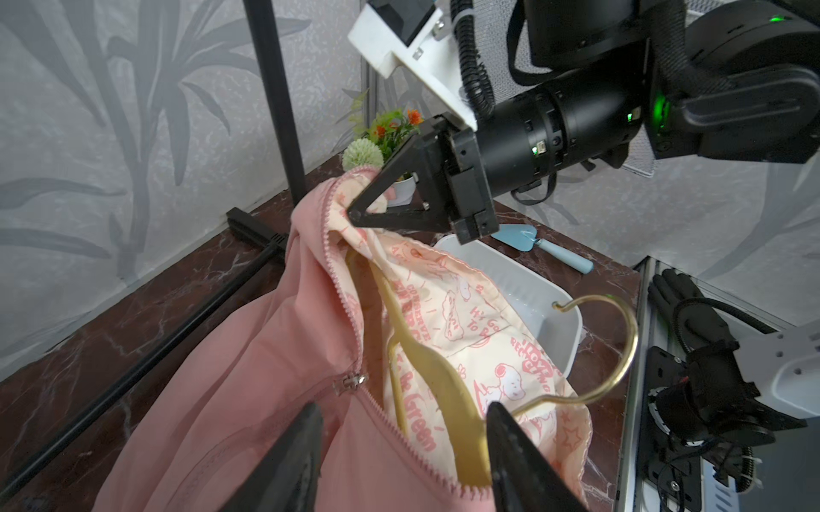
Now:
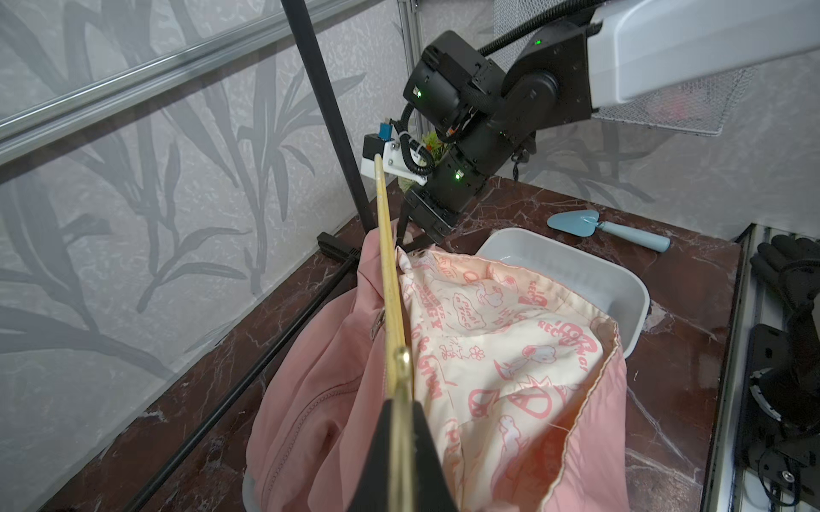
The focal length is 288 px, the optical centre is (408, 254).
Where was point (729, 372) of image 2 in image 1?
[631, 390]
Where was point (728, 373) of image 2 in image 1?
[631, 392]
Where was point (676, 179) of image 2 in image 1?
[600, 208]
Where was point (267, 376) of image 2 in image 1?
[135, 399]
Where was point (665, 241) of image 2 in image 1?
[589, 264]
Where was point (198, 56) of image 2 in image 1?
out of view
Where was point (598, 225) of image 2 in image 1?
[536, 242]
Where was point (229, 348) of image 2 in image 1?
[72, 357]
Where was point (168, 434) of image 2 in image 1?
out of view
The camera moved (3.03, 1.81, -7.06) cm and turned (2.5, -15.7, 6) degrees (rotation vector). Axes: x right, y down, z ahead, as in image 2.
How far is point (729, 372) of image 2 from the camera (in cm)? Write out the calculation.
Same point in image 1: (631, 390)
Lens distortion: small
Without the rotation = (631, 390) rotated by (-2.5, 15.7, -6) degrees = (827, 418)
Shift in x = 827 - 729 = 98 px
Pixels from centre = 827 - 408 = 419 px
Depth = (focal length · move right - pixels from centre · move ahead) / shift = (288 · 3.03 - 419 · (-7.06)) / 98 = (872.64 - (-2958.14)) / 98 = 3830.78 / 98 = 39.1 cm
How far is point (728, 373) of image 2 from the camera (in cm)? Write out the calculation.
Same point in image 1: (631, 392)
Lens distortion: small
Without the rotation = (631, 392) rotated by (-2.5, 15.7, -6) degrees = (828, 421)
Shift in x = 828 - 728 = 100 px
Pixels from centre = 828 - 408 = 420 px
Depth = (focal length · move right - pixels from centre · move ahead) / shift = (288 · 3.03 - 420 · (-7.06)) / 100 = (872.64 - (-2965.2)) / 100 = 3837.84 / 100 = 38.4 cm
